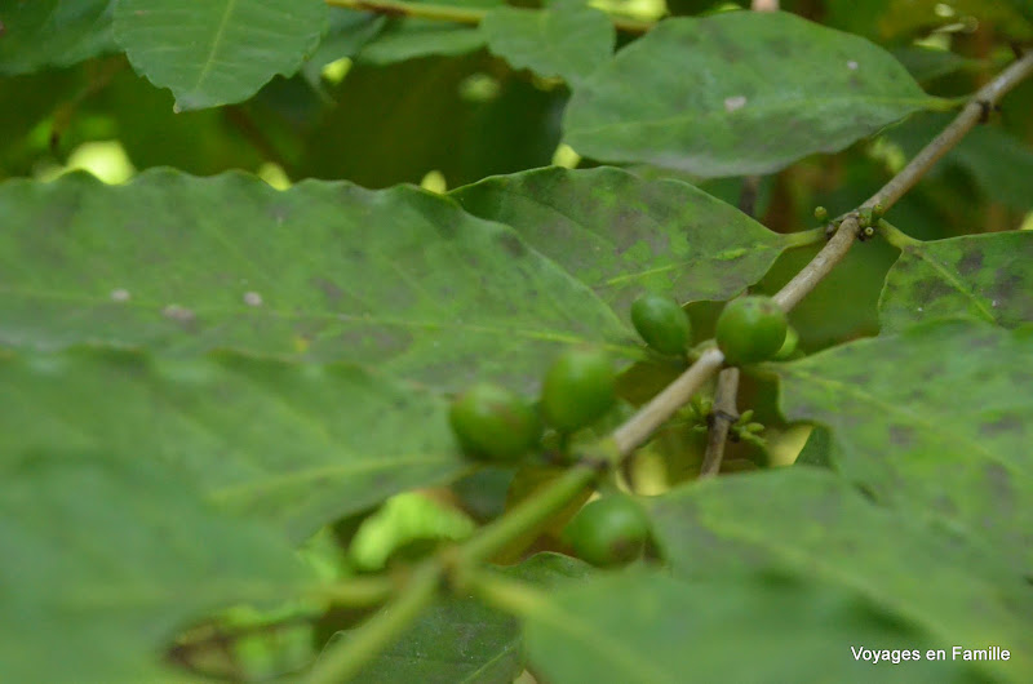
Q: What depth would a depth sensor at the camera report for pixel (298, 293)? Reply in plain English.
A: It's roughly 10.9 inches from the lens.
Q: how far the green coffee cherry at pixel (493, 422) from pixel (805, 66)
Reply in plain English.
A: Looks like 6.2 inches.
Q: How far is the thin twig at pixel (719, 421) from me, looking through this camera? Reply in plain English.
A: 12.2 inches or so.
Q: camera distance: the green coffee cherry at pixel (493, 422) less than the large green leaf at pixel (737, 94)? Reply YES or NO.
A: YES
